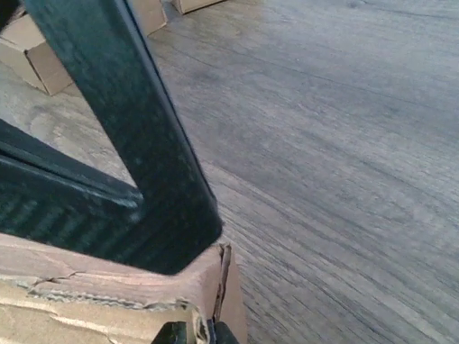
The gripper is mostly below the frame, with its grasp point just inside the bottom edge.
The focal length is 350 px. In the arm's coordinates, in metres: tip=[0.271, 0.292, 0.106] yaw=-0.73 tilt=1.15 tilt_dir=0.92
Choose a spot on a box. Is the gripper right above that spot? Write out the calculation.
Box: pixel (21, 47)
Going straight down, the gripper lands at: (194, 343)
Offset right in the picture ≈ -0.191 m
Offset up in the picture ≈ 0.339 m
Picture right, in the arm's axes = (cos(yaw), sin(yaw)) = (cos(-0.73), sin(-0.73)) = (0.745, -0.667)
Picture up, in the arm's axes = (-sin(yaw), cos(yaw)) = (0.667, 0.745)
Move = offset right × picture right + offset up × picture up = -0.191 × (0.745, -0.667) + 0.339 × (0.667, 0.745) = (0.084, 0.380) m
Goal = tip + move = (0.271, 0.292) + (0.084, 0.380) = (0.355, 0.672) m
Length of the move = √(0.084² + 0.380²) = 0.389 m
Lined up (within 0.02 m)? 0.389 ≥ 0.02, so no
